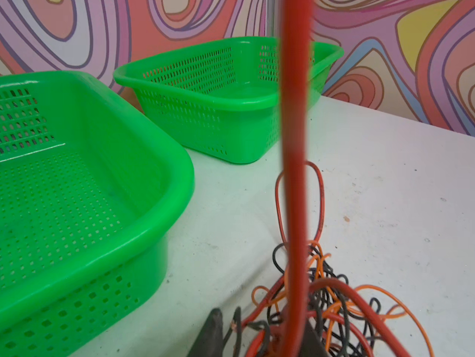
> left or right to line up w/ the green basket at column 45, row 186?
left
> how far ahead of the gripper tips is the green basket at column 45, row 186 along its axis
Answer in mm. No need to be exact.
205 millimeters
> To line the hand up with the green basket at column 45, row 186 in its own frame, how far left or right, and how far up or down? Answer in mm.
left by 253 millimeters and down by 53 millimeters
